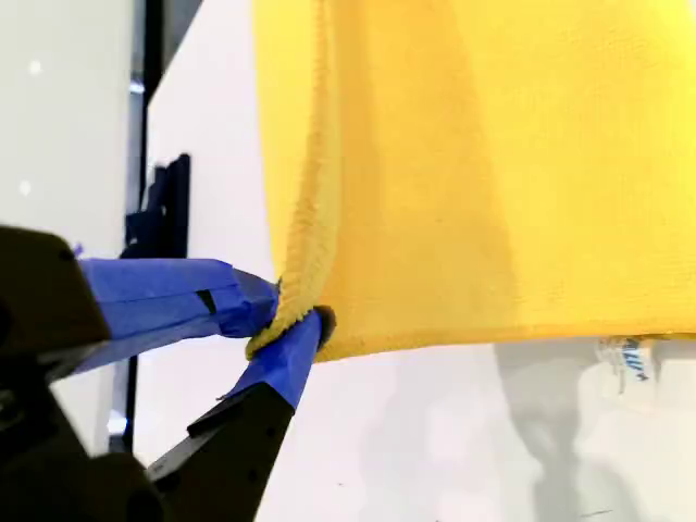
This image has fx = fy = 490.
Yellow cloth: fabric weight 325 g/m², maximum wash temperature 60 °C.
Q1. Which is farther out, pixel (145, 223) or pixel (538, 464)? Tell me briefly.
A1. It would be pixel (145, 223).

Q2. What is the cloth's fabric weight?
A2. 325 g/m²

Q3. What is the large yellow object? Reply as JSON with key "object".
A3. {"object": "cloth"}

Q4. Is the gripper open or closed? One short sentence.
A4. The gripper is closed on the edge of the fabric.

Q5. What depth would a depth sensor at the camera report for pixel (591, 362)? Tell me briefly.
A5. Approximately 0.232 m.

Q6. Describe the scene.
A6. A gripper with blue-covered fingers is pinching the edge of a yellow cloth on a white surface. A small white tag sticks out from under the cloth's edge, and shadows fall across the cloth and the surface. A dark object is visible on the left.

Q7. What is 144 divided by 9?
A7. It's 16.

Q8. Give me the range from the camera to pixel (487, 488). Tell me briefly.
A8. It's about 0.272 m away.

